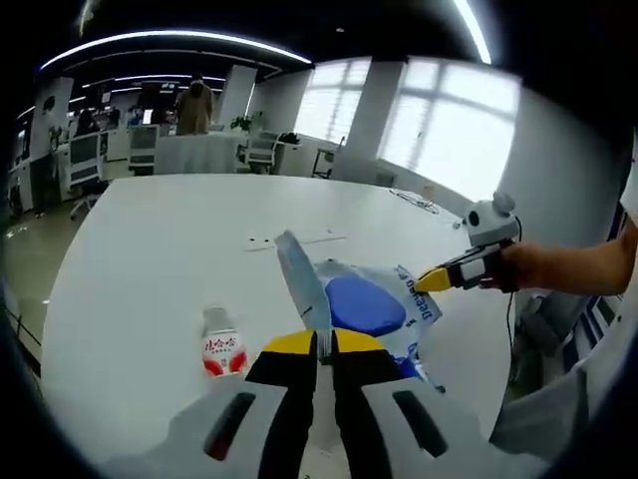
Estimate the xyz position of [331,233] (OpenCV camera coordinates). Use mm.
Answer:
(19, -12, 598)

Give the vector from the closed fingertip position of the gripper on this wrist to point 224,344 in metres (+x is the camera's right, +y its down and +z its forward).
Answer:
(-0.097, 0.056, 0.048)

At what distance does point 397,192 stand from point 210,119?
229.9 cm

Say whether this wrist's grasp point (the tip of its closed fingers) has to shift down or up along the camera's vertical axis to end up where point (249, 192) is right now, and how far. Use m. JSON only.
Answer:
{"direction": "up", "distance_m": 0.215}

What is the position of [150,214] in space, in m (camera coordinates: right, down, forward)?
(-0.463, -0.061, 0.411)

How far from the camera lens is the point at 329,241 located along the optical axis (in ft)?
1.796

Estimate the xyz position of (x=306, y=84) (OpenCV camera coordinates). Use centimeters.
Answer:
(-40.5, -339.2, 375.7)

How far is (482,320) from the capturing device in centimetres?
39.2

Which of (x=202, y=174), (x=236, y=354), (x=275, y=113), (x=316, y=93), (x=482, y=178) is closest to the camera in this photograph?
(x=236, y=354)

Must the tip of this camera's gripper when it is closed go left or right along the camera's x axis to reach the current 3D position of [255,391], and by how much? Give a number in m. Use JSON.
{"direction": "left", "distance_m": 0.020}

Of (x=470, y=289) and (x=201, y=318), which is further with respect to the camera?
(x=470, y=289)

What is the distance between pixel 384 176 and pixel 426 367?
2533mm

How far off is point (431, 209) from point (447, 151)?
1.204 meters

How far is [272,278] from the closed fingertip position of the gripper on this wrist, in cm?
25.7

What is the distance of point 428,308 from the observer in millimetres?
238

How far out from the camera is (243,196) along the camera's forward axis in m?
0.676

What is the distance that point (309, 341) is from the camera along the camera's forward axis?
0.092 metres

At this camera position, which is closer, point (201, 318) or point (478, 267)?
point (478, 267)

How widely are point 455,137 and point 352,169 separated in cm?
144.9

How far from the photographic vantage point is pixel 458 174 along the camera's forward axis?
6.562ft

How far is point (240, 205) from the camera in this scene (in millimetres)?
603

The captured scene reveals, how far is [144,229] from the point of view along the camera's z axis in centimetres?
35.2

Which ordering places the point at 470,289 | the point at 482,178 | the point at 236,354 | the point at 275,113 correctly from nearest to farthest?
the point at 236,354, the point at 470,289, the point at 482,178, the point at 275,113

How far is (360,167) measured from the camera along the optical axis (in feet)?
5.799

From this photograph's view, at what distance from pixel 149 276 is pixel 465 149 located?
2730 mm

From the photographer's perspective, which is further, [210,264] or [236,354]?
[210,264]

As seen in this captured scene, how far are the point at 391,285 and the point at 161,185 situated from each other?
802mm
